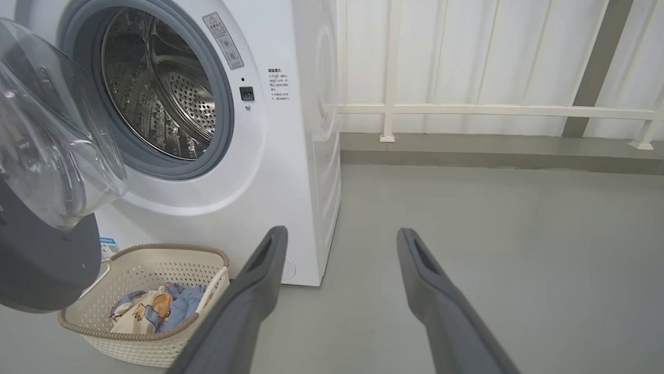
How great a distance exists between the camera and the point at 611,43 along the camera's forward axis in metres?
0.953

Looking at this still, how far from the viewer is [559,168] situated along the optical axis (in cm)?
113.9

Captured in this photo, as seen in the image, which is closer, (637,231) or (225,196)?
(225,196)

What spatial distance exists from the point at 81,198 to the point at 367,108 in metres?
1.072

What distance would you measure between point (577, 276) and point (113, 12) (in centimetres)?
110.0

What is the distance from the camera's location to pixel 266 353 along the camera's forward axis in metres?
0.534

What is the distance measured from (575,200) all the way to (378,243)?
733mm

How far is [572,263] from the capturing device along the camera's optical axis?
68.4 cm

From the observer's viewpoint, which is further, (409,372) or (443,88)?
(443,88)

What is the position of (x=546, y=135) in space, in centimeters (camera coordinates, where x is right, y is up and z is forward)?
(100.5, 24.3, 127.5)

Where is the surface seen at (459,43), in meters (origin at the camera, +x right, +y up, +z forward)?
(0.507, 0.568, 1.087)

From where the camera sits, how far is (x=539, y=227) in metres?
0.819

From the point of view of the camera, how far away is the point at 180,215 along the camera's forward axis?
59.1cm

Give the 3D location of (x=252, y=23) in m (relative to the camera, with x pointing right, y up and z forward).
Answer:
(-0.112, 0.231, 0.388)

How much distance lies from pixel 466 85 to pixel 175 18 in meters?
1.113

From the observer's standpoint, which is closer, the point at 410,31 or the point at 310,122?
the point at 310,122

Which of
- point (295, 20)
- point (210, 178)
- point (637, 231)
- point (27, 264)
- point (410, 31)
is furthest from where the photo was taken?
point (410, 31)

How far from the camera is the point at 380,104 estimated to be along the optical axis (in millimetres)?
1244

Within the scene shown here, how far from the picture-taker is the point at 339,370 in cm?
49.8

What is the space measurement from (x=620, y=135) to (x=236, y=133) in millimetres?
1595

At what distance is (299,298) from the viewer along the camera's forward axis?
644 millimetres

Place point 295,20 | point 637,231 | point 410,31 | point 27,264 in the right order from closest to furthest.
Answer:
point 27,264, point 295,20, point 637,231, point 410,31

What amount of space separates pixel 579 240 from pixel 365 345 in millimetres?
688
